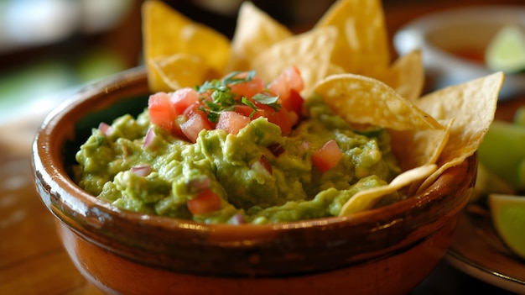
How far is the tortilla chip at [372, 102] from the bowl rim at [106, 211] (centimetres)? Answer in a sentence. The distance from the tortilla chip at [372, 102] to the bowl rim at [106, 211] is 12.9 centimetres.
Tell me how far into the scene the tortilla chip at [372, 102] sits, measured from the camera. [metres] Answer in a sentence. In camera coordinates, the tortilla chip at [372, 102] has a depth of 0.395 metres.
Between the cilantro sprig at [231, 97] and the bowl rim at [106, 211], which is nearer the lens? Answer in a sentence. Between the bowl rim at [106, 211] and the cilantro sprig at [231, 97], the lens is nearest to the bowl rim.
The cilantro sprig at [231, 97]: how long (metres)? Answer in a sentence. Based on the photo, the length of the cilantro sprig at [231, 97] is estimated at 0.032 metres.
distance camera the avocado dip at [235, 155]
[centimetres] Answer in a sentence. In camera coordinates, the avocado dip at [235, 155] has a depth of 35.2 centimetres.
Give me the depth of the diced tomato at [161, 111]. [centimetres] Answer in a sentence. In this image, the depth of the diced tomato at [161, 111] is roughly 38.8 centimetres.
